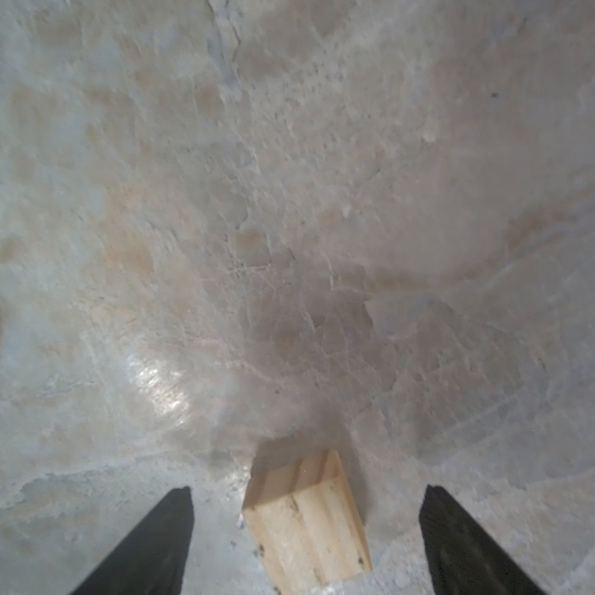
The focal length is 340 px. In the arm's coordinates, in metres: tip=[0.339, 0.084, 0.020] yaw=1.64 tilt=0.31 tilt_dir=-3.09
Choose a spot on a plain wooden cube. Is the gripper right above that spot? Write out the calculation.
Plain wooden cube: at (302, 519)
Going straight down, the gripper lands at: (305, 503)
Error right in the image ≈ 0.000 m
Error up in the image ≈ -0.004 m
Image right, in the arm's axes = (cos(yaw), sin(yaw)) = (cos(1.64), sin(1.64)) = (-0.069, 0.998)
Image up, in the arm's axes = (-sin(yaw), cos(yaw)) = (-0.998, -0.069)
Move = error right · image right + error up · image up = 0.000 · (-0.069, 0.998) + (-0.004) · (-0.998, -0.069) = (0.004, 0.000) m
New position = tip + move = (0.339, 0.084) + (0.004, 0.000) = (0.343, 0.084) m
Distance to move = √(0.004² + 0.000²) = 0.004 m
Lined up (within 0.02 m)? 0.004 < 0.02, so yes
